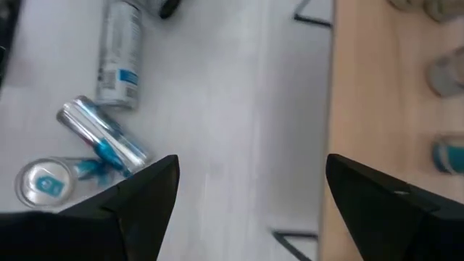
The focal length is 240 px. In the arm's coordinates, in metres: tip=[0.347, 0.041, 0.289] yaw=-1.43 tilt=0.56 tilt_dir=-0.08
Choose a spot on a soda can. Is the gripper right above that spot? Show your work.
Soda can: at (119, 151)
Going straight down, the gripper lands at: (214, 171)
Offset right in the picture ≈ -0.136 m
Offset up in the picture ≈ 0.027 m
Picture right, in the arm's axes = (cos(yaw), sin(yaw)) = (cos(-1.43), sin(-1.43)) = (0.140, -0.990)
Picture up, in the arm's axes = (-sin(yaw), cos(yaw)) = (0.990, 0.140)
Move = offset right × picture right + offset up × picture up = -0.136 × (0.140, -0.990) + 0.027 × (0.990, 0.140) = (0.008, 0.138) m
New position = tip + move = (0.347, 0.041) + (0.008, 0.138) = (0.355, 0.179) m
Length of the move = √(0.008² + 0.138²) = 0.138 m
Lined up (within 0.02 m)? 0.138 ≥ 0.02, so no
